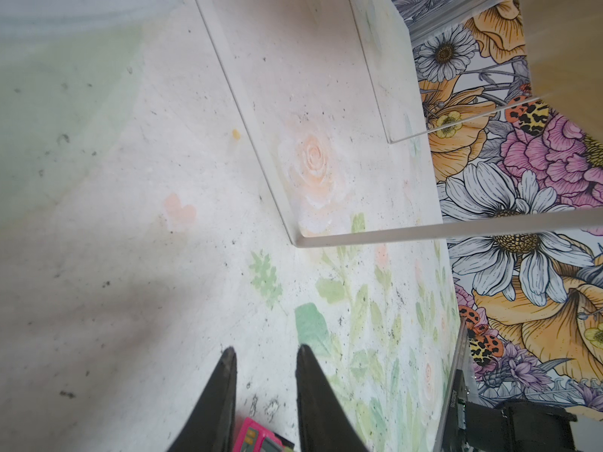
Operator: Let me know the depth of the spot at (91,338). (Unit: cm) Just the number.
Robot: 8.1
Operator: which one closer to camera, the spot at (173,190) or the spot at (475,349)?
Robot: spot at (173,190)
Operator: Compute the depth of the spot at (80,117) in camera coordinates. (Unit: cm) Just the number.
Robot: 8.3
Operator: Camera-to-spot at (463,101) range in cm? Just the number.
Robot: 69.9
